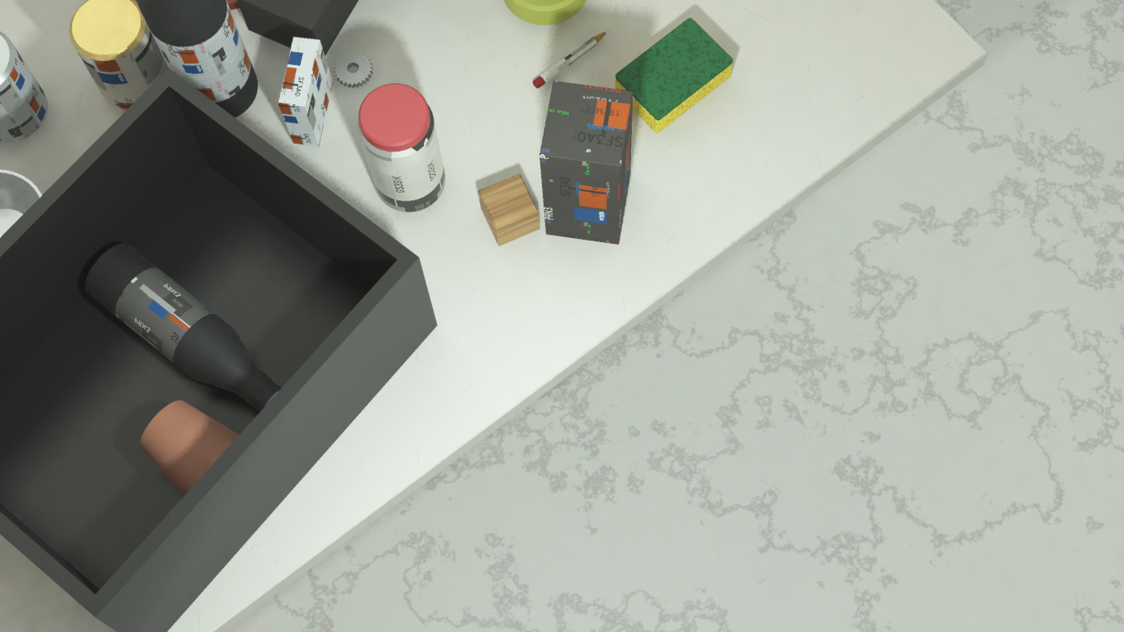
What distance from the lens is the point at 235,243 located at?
1.658m

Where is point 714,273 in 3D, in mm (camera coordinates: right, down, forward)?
(214, -60, 2372)

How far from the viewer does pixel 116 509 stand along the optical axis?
5.140 feet

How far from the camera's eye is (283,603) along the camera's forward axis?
7.292ft

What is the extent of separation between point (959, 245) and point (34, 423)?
132.6 cm

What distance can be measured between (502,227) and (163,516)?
0.414 metres

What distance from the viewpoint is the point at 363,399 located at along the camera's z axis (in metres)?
1.580

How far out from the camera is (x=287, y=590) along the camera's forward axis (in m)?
2.228

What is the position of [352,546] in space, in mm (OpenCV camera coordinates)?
(-278, 306, 2247)

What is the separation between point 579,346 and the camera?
161.5 cm

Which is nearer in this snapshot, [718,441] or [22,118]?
[22,118]

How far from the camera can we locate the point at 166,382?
1.610 m

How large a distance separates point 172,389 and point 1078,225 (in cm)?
135.6

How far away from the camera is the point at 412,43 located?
5.694 ft

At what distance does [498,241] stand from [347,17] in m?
0.302

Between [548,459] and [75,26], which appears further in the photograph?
[548,459]

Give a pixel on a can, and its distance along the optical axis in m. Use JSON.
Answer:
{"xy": [116, 49], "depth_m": 1.616}

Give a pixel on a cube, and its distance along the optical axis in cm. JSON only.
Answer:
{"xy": [509, 209], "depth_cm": 161.9}

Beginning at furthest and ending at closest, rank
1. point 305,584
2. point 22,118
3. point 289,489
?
1. point 305,584
2. point 22,118
3. point 289,489
